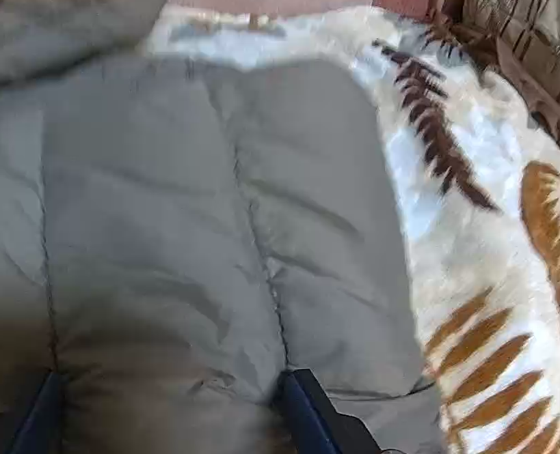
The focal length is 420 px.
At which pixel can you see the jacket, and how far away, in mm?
(145,218), 123 mm

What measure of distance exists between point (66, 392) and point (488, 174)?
280 mm

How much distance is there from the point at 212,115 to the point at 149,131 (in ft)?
0.082

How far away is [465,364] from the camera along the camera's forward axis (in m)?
0.177

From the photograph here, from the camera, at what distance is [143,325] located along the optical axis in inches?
4.11

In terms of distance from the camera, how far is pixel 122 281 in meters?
0.111

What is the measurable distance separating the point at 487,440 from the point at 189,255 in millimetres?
154

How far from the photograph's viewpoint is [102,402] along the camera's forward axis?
0.098 meters

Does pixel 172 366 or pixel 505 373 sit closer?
pixel 172 366

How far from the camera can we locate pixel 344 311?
127 millimetres

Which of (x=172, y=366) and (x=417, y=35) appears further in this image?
(x=417, y=35)

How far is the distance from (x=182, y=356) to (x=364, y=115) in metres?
0.123

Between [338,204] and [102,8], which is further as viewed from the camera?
[102,8]

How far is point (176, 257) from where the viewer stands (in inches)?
4.57

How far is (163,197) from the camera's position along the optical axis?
128mm

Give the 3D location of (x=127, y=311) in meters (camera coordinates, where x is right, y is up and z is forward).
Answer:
(-0.041, -0.023, 0.106)

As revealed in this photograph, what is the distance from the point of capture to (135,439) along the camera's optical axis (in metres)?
0.095

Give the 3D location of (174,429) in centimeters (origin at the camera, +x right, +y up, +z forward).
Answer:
(-2.5, -5.2, 9.7)
